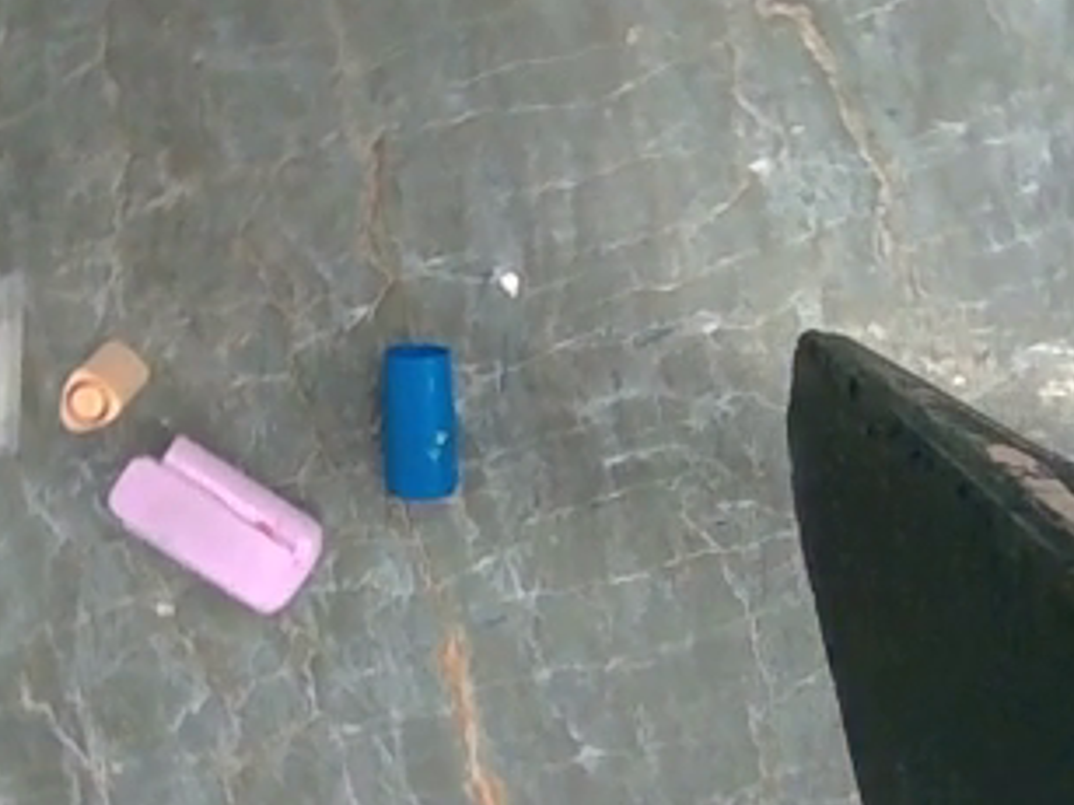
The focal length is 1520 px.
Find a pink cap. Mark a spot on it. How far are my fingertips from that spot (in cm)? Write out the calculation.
Where the fingertips would meet: pixel (343, 376), depth ≈ 14.9 cm
Pink cap: pixel (201, 512), depth ≈ 31.9 cm
Ahead = object depth - fingertip depth = 31.9 - 14.9 = 17.0 cm
Right of the fingertips ≈ -3.2 cm
Down from the fingertips ≈ 5.0 cm
Straight-line distance = √(ahead² + right² + down²) = √(17.0² + (-3.2)² + 5.0²) = 18.0 cm
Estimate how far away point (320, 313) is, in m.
0.33
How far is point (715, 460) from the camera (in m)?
0.33
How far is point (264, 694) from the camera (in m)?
0.34
